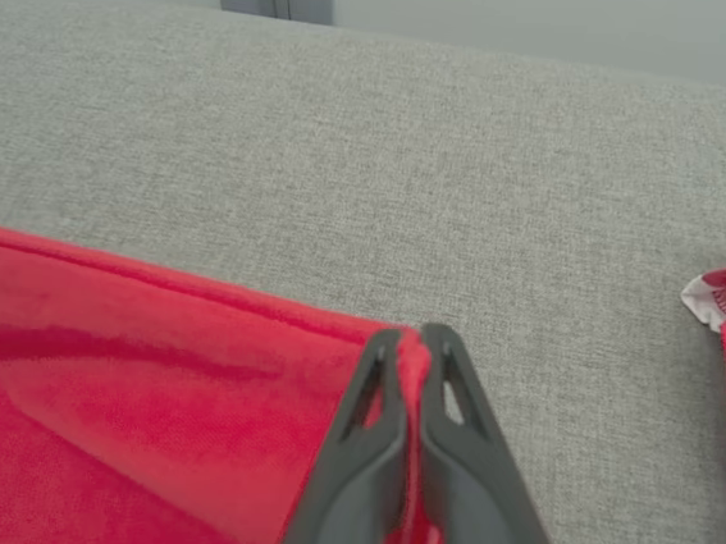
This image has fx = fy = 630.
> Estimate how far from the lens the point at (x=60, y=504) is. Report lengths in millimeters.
157 mm
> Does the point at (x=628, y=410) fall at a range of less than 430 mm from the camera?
yes
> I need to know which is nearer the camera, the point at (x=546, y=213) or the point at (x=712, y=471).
the point at (x=712, y=471)
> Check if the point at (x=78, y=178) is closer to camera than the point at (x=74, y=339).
no
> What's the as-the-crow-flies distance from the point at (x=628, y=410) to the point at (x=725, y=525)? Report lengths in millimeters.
39 mm
